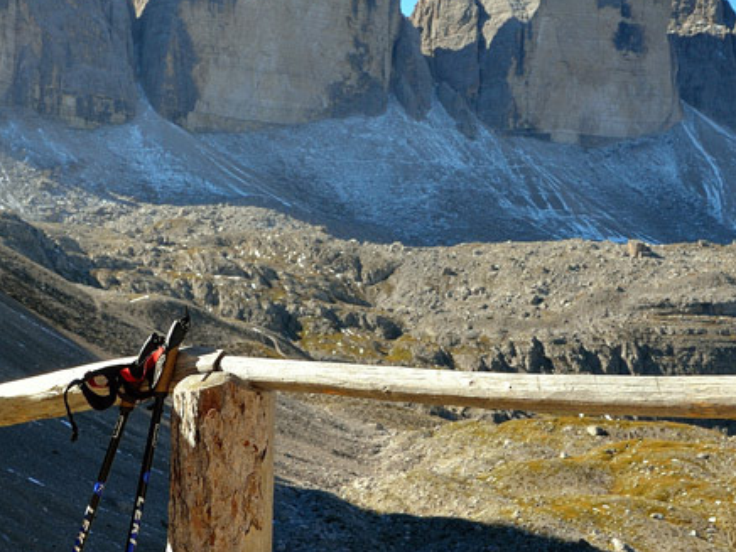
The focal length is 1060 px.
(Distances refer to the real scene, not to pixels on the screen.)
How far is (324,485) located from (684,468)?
45.8 feet

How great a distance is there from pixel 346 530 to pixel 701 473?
45.6 ft

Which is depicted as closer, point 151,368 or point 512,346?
point 151,368

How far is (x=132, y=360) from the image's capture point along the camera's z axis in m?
5.06

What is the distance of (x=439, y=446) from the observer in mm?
49409

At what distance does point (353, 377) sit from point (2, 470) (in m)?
27.3

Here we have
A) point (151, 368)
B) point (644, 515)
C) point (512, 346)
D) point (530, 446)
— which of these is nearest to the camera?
point (151, 368)

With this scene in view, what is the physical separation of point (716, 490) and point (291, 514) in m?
14.3

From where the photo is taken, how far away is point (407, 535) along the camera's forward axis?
1356 inches

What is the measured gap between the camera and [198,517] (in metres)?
4.95

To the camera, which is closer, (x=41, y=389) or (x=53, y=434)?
(x=41, y=389)

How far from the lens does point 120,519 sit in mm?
30808

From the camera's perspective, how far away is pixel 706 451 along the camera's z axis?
1641 inches

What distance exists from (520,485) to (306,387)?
36.3 metres

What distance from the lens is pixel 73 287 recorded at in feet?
247

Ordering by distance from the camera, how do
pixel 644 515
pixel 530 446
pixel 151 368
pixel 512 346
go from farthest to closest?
1. pixel 512 346
2. pixel 530 446
3. pixel 644 515
4. pixel 151 368

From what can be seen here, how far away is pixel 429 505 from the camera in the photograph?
38176mm

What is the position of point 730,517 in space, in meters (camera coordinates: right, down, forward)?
(11.22, 7.51, 32.66)

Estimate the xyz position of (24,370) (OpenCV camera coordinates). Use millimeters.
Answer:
(-14478, 4023, 44410)

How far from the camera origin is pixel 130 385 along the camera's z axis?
16.0 feet

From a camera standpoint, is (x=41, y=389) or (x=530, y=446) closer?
(x=41, y=389)

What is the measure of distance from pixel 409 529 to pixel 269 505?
30.8m

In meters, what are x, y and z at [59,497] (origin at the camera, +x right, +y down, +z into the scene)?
(-8.83, 6.36, 30.02)
